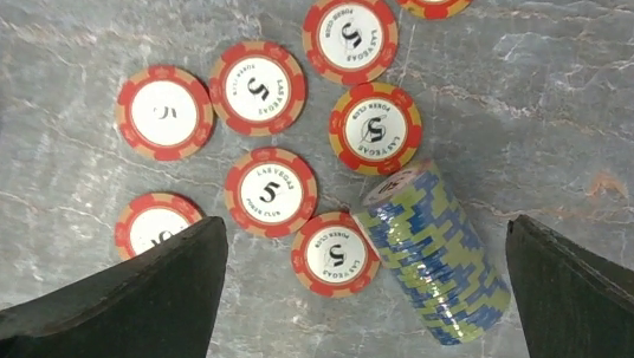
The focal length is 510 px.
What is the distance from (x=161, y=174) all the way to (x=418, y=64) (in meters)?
0.12

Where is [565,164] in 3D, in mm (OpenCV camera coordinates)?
(113, -6, 221)

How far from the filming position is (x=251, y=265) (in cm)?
23.5

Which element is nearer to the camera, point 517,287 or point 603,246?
point 517,287

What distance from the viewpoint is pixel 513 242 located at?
0.14 metres

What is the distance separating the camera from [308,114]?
22.1cm

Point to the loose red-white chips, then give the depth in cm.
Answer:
(269,191), 22.5 cm

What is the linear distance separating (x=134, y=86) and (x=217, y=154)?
43mm

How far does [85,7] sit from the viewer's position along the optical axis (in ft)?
0.71

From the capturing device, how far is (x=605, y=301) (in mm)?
83

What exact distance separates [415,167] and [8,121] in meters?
0.17

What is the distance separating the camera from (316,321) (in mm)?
239

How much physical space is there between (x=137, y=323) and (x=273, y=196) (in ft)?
0.43

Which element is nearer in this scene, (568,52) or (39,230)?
(568,52)

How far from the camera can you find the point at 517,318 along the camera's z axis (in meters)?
0.24

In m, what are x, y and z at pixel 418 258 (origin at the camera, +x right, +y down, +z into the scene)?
(0.038, 0.030, 0.190)

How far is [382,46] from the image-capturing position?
0.695ft

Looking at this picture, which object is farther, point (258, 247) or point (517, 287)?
point (258, 247)
